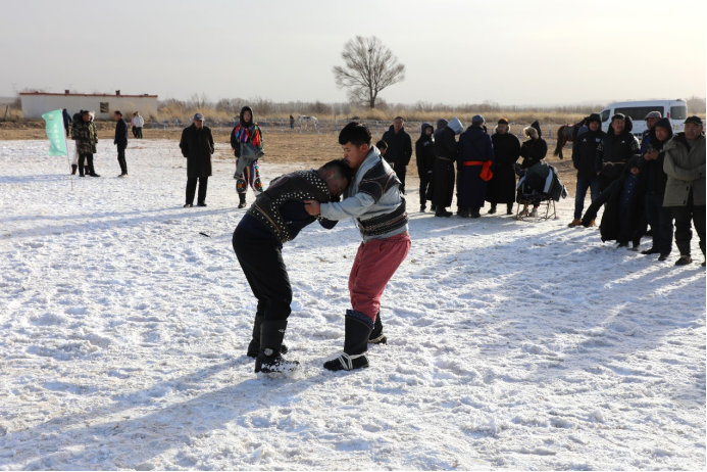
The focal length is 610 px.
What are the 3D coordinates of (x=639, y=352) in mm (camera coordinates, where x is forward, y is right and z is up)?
(4598, 2157, -882)

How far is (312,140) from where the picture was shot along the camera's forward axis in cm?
3183

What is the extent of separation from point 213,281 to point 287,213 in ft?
9.79

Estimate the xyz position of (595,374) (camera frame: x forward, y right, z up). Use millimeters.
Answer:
(4195, 1666, -952)

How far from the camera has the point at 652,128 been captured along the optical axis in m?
7.44

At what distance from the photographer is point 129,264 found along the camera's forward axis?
721cm

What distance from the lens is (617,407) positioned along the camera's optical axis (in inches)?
145

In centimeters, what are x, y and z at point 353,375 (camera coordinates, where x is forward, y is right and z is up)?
(422, 0, -97)

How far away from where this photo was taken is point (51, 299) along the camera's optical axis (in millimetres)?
5824

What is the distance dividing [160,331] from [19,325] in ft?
4.01

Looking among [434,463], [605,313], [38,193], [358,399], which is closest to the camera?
[434,463]

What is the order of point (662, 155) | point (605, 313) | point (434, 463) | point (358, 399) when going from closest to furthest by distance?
point (434, 463) → point (358, 399) → point (605, 313) → point (662, 155)

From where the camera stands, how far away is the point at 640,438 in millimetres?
3297

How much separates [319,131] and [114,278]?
112ft

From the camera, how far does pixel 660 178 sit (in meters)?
7.27

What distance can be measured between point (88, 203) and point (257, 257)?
28.2 feet

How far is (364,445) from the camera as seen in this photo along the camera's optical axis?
10.7 ft

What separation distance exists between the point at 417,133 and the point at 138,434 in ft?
105

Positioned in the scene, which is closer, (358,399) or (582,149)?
(358,399)

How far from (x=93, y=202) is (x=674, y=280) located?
974cm

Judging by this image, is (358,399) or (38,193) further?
(38,193)

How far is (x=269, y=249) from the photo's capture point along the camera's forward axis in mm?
3932

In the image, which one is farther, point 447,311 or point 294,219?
point 447,311
